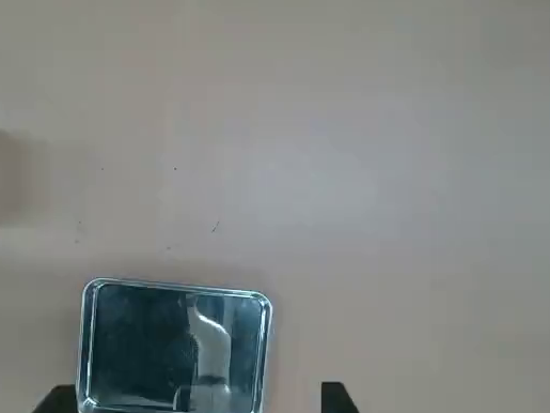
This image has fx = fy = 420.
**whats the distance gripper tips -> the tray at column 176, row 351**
around 44.6 centimeters

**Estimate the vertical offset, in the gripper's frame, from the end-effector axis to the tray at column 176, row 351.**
15.1 centimeters down

